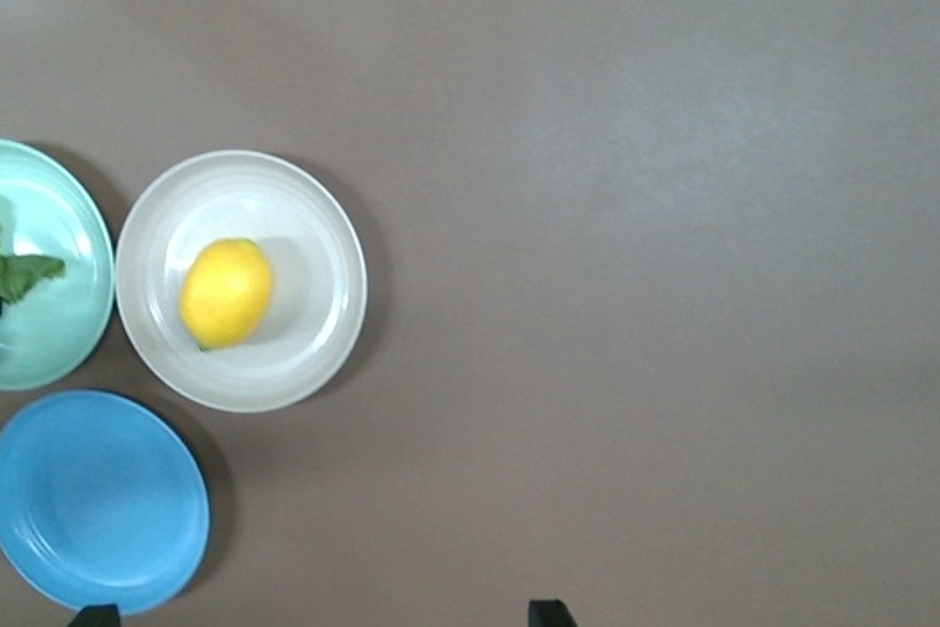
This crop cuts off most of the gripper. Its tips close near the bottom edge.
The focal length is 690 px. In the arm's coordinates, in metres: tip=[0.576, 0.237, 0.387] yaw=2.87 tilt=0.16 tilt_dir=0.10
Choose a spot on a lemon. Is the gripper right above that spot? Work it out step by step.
Lemon: pixel (227, 290)
Where the gripper would land: (428, 350)
Gap right in the image ≈ -0.137 m
Gap up in the image ≈ 0.052 m
Image right, in the arm's axes = (cos(yaw), sin(yaw)) = (cos(2.87), sin(2.87)) = (-0.963, 0.268)
Image up, in the arm's axes = (-sin(yaw), cos(yaw)) = (-0.268, -0.963)
Move = gap right * image right + gap up * image up = -0.137 * (-0.963, 0.268) + 0.052 * (-0.268, -0.963) = (0.118, -0.087) m
Goal = tip + move = (0.576, 0.237) + (0.118, -0.087) = (0.694, 0.150) m
Length of the move = sqrt(0.118^2 + (-0.087)^2) = 0.147 m
Lined up (within 0.02 m)? 0.147 >= 0.02, so no
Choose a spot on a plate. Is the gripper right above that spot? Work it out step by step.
Plate: pixel (218, 195)
Where the gripper would land: (428, 350)
Gap right in the image ≈ -0.160 m
Gap up in the image ≈ 0.121 m
Image right, in the arm's axes = (cos(yaw), sin(yaw)) = (cos(2.87), sin(2.87)) = (-0.963, 0.268)
Image up, in the arm's axes = (-sin(yaw), cos(yaw)) = (-0.268, -0.963)
Move = gap right * image right + gap up * image up = -0.160 * (-0.963, 0.268) + 0.121 * (-0.268, -0.963) = (0.122, -0.159) m
Goal = tip + move = (0.576, 0.237) + (0.122, -0.159) = (0.698, 0.078) m
Length of the move = sqrt(0.122^2 + (-0.159)^2) = 0.200 m
Lined up (within 0.02 m)? 0.200 >= 0.02, so no
